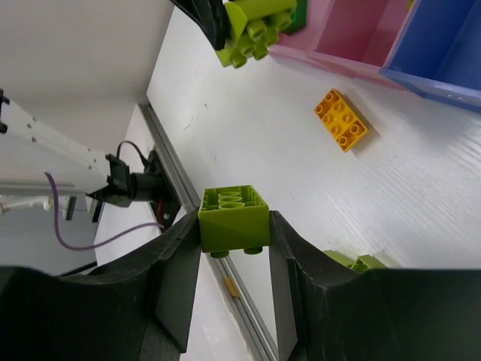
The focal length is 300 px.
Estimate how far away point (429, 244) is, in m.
0.24
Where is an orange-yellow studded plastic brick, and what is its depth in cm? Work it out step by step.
Location: (343, 122)
Edge pixels: (327, 130), (353, 109)
Apparent size = √((353 - 327)² + (130 - 109)²) = 33 px
Actual size ≈ 3.1 cm
Depth = focal length × actual size / apparent size = 300 × 3.1 / 33 = 28.2 cm
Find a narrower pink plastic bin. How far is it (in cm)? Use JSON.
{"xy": [358, 35], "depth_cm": 27.7}
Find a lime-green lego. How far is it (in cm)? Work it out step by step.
Location: (233, 212)
Edge pixels: (200, 224), (268, 217)
Apparent size = √((268 - 200)² + (224 - 217)²) = 68 px
Actual size ≈ 3.1 cm
Depth = focal length × actual size / apparent size = 300 × 3.1 / 68 = 13.7 cm
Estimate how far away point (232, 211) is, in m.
0.13
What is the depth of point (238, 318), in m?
0.42
